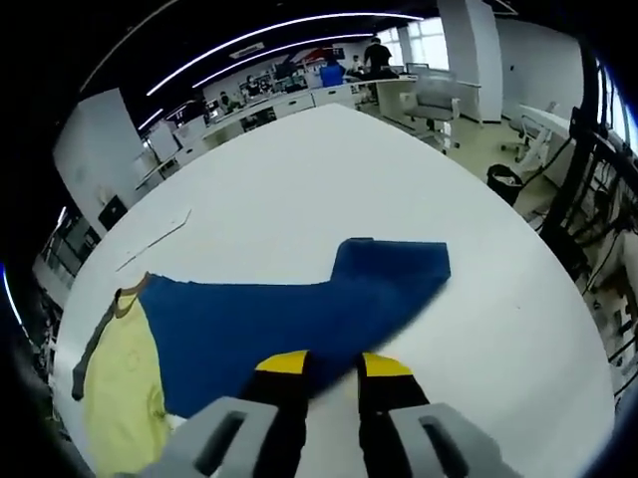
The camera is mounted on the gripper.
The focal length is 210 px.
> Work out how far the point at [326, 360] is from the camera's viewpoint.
0.120 meters, roughly.
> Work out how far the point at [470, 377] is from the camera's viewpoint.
0.098 meters, roughly.
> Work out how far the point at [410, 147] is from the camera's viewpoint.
0.307 meters, roughly.
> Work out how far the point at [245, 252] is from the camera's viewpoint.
0.226 meters, roughly.
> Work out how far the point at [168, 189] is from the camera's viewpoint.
0.569 meters, roughly.
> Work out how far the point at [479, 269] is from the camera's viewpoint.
0.145 meters, roughly.
